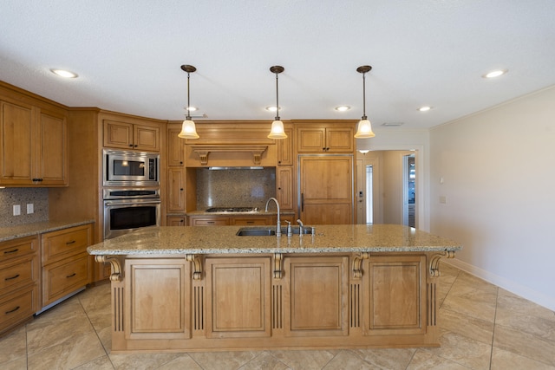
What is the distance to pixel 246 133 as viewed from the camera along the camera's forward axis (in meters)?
3.85

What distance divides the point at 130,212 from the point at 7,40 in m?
2.25

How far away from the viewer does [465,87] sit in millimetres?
2580

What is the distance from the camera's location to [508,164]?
2994 mm

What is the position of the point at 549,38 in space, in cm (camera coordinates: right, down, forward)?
(192, -103, 170)

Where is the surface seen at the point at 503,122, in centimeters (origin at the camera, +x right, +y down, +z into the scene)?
(286, -79, 306)

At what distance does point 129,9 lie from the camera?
56.1 inches

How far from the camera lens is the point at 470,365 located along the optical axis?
1778 millimetres

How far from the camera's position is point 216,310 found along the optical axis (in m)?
1.91

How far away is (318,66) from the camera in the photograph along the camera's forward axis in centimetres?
210

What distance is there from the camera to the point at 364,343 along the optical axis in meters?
1.94

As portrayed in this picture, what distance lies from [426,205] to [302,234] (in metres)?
3.42

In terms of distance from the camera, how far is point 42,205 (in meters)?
3.13

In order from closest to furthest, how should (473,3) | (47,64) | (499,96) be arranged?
(473,3), (47,64), (499,96)

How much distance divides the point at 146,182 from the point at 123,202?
403mm

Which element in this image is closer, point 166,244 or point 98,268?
point 166,244

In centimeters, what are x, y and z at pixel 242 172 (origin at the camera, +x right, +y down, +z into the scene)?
(-63, -23, 436)

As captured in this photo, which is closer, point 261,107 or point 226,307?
point 226,307

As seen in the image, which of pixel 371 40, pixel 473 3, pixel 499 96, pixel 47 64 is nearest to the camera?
pixel 473 3

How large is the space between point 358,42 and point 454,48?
768 millimetres

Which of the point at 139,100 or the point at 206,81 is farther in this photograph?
the point at 139,100

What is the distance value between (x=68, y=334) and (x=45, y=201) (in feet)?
6.26

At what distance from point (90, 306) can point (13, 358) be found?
2.63 ft
